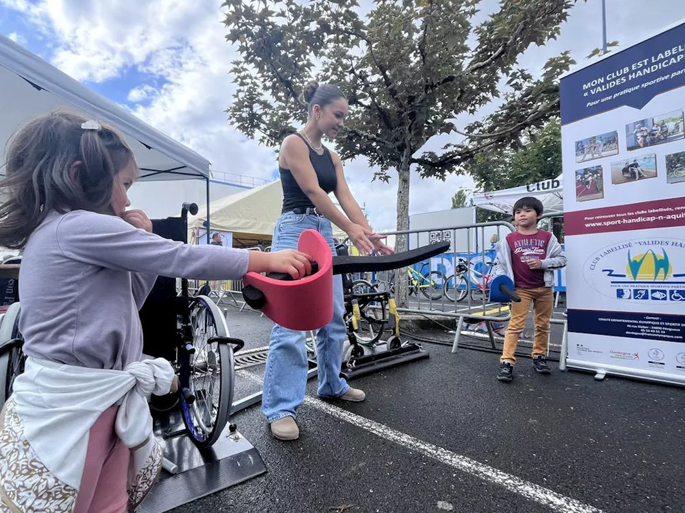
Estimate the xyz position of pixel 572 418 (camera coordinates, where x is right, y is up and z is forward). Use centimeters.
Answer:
(143, -101, 228)

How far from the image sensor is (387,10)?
5.26 m

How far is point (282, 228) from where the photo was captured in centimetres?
212

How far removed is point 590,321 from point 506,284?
0.86 metres

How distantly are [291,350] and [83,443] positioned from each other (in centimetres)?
134

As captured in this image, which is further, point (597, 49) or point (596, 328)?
point (597, 49)

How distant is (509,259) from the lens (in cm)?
338

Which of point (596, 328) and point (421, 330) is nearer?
point (596, 328)

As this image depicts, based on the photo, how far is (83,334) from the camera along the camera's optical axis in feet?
2.63

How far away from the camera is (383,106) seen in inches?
237

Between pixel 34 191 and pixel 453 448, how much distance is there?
2.04 metres

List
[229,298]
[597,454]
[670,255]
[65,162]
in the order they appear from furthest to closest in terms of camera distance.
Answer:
[229,298]
[670,255]
[597,454]
[65,162]

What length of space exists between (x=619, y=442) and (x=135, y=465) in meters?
2.33

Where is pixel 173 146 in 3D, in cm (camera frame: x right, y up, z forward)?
(-180, 116, 385)

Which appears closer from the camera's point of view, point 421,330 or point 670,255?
point 670,255

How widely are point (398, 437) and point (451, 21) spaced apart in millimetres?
5089

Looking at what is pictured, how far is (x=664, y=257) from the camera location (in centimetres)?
291

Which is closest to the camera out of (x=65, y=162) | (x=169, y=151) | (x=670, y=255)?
(x=65, y=162)

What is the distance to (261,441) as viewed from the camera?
199 centimetres

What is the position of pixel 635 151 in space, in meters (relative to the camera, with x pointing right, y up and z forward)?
(2.40, 0.86, 3.07)

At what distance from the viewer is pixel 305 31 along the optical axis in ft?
18.1

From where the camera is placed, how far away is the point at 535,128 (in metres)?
6.36

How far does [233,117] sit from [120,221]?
6.50 metres
